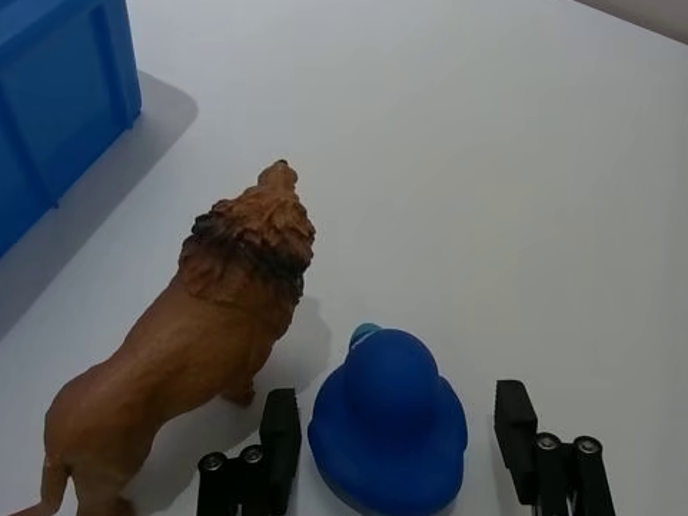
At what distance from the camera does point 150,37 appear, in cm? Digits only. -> 27.4
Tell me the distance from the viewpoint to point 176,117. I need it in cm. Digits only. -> 24.7
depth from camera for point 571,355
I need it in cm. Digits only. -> 20.8
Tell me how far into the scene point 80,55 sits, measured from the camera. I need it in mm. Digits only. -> 191
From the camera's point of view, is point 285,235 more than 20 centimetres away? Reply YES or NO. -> NO
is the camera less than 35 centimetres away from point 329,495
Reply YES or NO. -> YES
